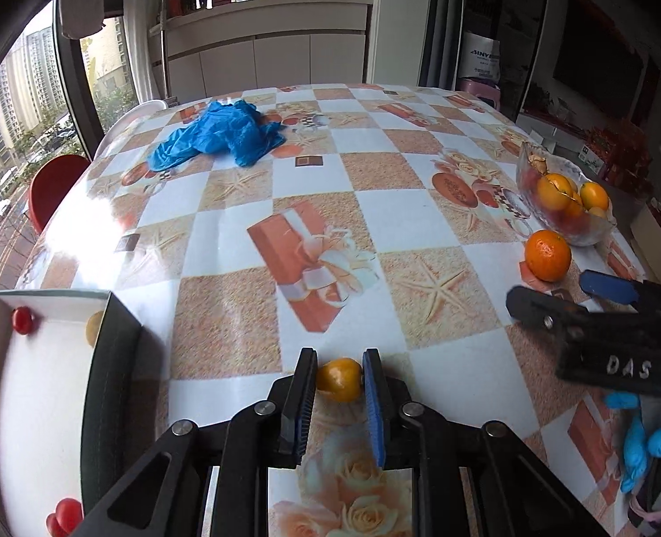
Looking at this photo, is pixel <245, 140> or the small yellow-orange fruit seen at <340, 379> farther from where the picture was taken?
Answer:
Pixel <245, 140>.
Okay, pixel <399, 338> versus pixel <349, 79>: which one's closer to the camera?
Answer:
Pixel <399, 338>.
Checking: how far is pixel <177, 298> from the small yellow-orange fruit seen at <340, 379>, in meters?
Answer:
0.111 m.
how far past pixel <242, 367> is pixel <387, 188>, depth-wise
Report lengths in meters.
Answer:
0.091 m.
Which one is closer to the lens, pixel <177, 298> or pixel <244, 146>, in this image?
Answer:
Pixel <177, 298>.
